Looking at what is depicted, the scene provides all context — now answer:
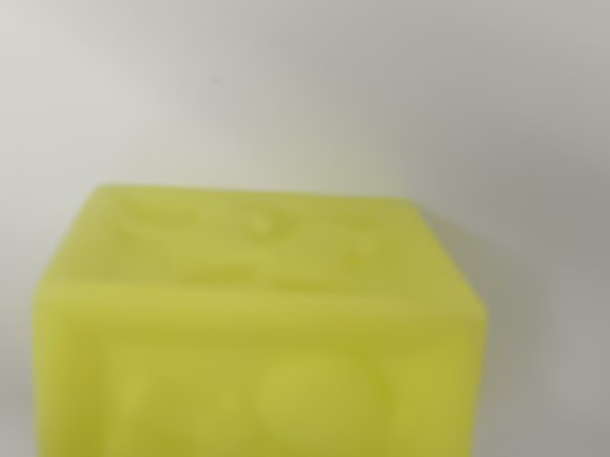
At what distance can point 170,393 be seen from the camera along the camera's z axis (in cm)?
11.1

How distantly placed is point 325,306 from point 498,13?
6.5cm

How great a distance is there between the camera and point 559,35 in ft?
0.495

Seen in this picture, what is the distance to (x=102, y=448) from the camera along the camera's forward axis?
11.1cm

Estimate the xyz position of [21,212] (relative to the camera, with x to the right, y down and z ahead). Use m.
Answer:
(-0.047, -0.003, 0.154)

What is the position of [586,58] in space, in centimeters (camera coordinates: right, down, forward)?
(4.4, -2.7, 15.2)

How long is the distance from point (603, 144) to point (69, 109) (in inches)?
3.40

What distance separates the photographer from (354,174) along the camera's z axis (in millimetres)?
155

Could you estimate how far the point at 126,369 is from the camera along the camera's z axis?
4.30 inches

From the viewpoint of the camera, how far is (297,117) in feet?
0.499

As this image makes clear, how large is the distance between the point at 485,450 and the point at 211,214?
0.067 metres

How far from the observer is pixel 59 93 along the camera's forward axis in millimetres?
150

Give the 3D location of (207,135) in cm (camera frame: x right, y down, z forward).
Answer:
(-1.6, -1.5, 15.2)

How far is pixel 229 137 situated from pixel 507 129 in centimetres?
4.5

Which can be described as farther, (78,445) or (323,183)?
(323,183)

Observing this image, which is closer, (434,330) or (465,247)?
(434,330)

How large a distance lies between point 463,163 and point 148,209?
0.171 feet

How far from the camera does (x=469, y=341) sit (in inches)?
4.34

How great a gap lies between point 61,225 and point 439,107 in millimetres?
65

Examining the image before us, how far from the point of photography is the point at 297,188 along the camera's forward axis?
0.508 feet
